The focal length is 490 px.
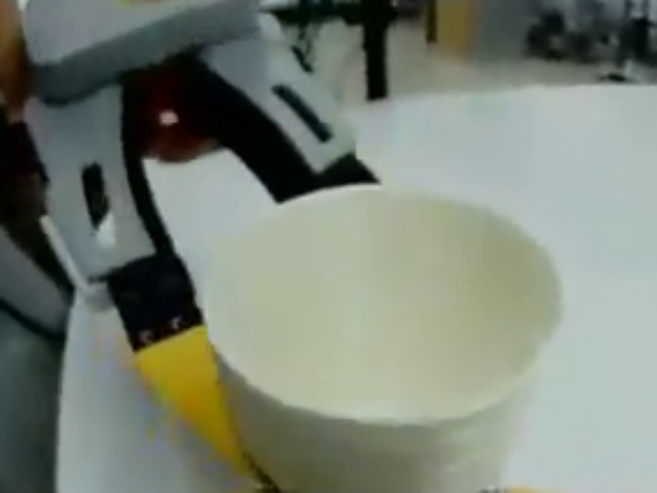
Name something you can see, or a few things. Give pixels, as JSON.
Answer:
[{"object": "cup", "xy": [378, 336]}]

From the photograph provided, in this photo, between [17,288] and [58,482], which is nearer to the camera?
[58,482]

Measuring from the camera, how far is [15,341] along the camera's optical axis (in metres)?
0.236

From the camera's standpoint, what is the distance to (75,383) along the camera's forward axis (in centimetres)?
22.7

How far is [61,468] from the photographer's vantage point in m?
0.181

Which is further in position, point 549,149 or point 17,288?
point 549,149

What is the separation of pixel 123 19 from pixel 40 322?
0.733ft

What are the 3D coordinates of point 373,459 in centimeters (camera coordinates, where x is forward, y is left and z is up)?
(7.7, -0.7, -3.6)

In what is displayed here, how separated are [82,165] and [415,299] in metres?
0.100

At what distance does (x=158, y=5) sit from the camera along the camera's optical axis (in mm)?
115

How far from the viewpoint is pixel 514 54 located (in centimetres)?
495.9

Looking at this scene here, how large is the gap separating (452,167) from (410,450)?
0.374 m

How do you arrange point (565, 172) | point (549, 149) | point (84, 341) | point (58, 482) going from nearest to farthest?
point (58, 482) < point (84, 341) < point (565, 172) < point (549, 149)

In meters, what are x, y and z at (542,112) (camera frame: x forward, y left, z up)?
(0.575, -0.272, 0.178)

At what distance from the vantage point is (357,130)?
0.523 m

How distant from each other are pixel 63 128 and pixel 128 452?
0.451 feet

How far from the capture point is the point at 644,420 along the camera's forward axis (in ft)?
0.576

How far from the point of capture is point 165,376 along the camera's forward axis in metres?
0.114
